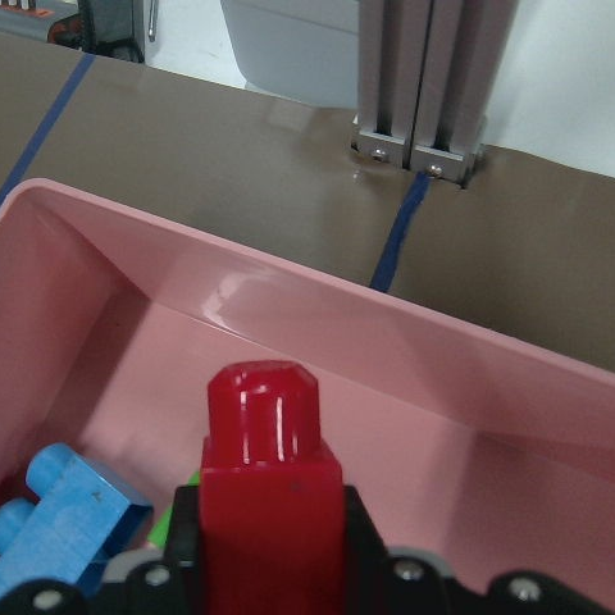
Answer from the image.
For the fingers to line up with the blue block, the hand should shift 85 mm left.
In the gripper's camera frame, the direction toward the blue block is down.
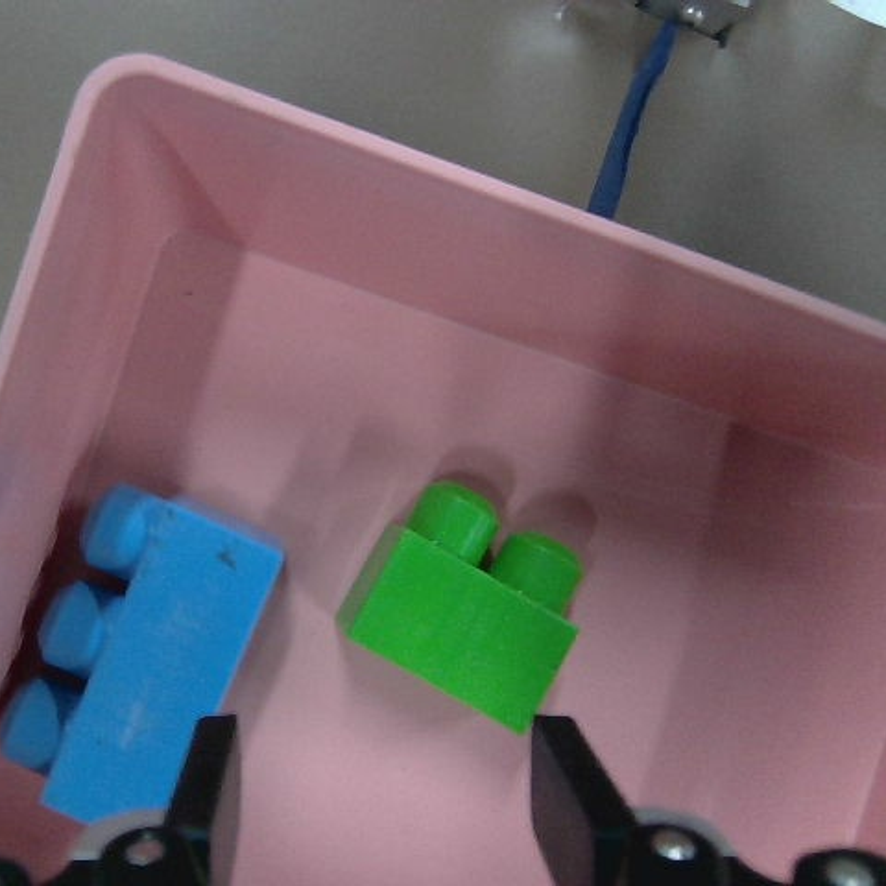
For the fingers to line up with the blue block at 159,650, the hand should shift 64 mm left.
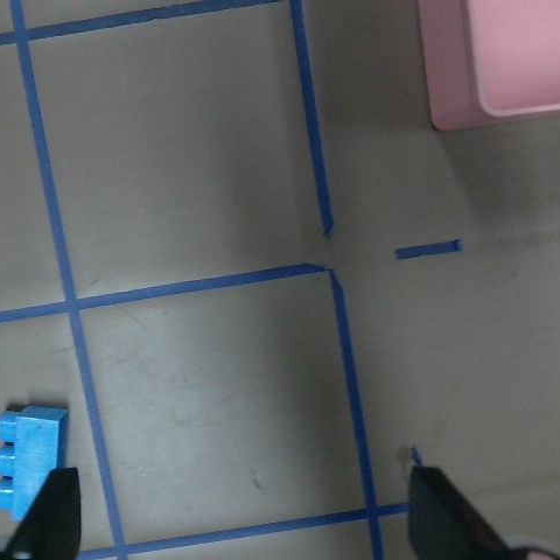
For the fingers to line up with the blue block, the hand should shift 165 mm left.
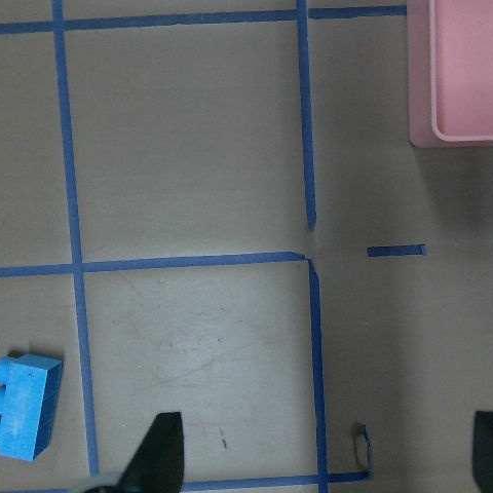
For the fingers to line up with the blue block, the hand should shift 279 mm left.
